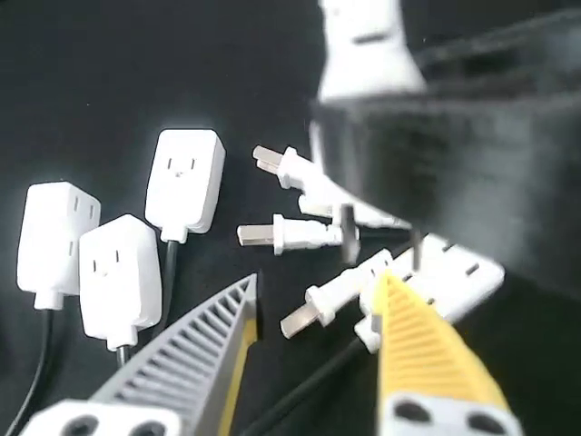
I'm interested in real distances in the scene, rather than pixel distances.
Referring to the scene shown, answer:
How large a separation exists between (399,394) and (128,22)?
309 mm

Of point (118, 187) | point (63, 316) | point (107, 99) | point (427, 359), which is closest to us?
point (427, 359)

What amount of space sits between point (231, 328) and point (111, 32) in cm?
27.2

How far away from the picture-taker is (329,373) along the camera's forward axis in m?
0.165

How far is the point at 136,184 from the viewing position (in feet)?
0.746

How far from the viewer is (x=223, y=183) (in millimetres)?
219

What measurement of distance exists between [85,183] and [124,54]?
4.09 inches

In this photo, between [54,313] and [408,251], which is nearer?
[408,251]

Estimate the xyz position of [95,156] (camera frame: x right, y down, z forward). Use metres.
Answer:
(-0.109, -0.033, 0.242)

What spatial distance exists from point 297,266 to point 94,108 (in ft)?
0.555

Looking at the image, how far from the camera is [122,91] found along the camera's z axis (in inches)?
10.43

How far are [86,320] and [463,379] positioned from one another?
15.2 centimetres

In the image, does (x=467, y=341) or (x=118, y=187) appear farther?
(x=118, y=187)

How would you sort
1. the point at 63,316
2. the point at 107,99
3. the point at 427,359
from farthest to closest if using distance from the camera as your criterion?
the point at 107,99
the point at 63,316
the point at 427,359

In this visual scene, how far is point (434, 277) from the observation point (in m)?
0.161

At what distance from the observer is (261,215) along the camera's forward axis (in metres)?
0.207

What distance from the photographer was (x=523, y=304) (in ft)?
0.554

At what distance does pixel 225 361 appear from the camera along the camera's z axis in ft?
0.307

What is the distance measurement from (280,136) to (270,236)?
71 mm

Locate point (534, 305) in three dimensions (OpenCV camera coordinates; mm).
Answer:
(102, 37, 168)

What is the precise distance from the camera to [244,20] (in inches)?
11.04

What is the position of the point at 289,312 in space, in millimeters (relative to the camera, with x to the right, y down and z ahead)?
(3, 43, 182)

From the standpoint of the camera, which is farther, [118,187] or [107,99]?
[107,99]
